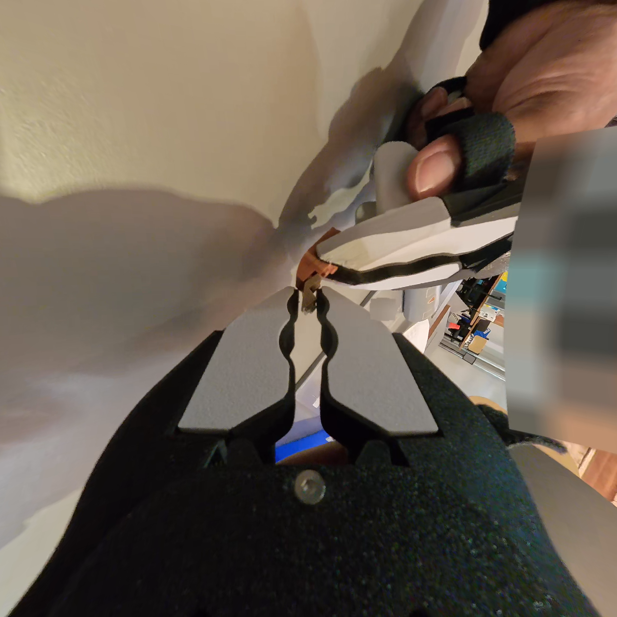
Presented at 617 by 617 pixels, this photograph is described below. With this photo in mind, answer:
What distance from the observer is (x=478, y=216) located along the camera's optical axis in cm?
10.4

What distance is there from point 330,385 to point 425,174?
9.8 centimetres

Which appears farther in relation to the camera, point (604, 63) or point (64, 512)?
point (64, 512)

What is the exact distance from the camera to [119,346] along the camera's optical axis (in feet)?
0.351

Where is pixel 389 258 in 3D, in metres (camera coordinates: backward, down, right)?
(-0.123, -0.024, 0.039)

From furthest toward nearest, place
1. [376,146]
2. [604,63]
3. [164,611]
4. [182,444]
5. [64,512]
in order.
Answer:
[376,146], [64,512], [604,63], [182,444], [164,611]

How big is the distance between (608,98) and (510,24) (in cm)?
6.5

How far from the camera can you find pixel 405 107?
0.171 meters

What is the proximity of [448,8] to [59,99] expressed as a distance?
217mm

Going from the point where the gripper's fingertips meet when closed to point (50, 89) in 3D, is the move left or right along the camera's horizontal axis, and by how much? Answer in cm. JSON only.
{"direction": "left", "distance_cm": 6.4}

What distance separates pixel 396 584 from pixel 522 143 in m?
0.158

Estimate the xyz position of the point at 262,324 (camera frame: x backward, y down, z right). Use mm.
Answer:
(-98, 6, -18)

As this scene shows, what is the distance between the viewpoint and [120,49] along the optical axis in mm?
70

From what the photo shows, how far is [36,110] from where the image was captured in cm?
6.4

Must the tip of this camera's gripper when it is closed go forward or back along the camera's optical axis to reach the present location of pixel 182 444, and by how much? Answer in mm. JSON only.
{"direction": "back", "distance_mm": 84}

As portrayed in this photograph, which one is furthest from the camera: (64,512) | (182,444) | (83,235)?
(64,512)

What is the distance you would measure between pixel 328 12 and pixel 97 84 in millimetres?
95

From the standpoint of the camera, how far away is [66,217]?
0.077 meters

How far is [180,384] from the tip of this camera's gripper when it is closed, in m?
0.085

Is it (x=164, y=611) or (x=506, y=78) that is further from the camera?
(x=506, y=78)

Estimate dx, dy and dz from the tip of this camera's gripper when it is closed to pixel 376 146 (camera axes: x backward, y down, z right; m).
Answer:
(-0.024, -0.096, 0.045)

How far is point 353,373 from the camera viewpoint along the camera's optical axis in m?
0.079

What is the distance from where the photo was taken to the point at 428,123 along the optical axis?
0.138 m

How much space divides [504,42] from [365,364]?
0.183m

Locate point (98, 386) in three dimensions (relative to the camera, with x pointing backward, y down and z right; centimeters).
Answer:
(-10.8, 3.2, -8.8)

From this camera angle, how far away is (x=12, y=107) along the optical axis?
0.062 m
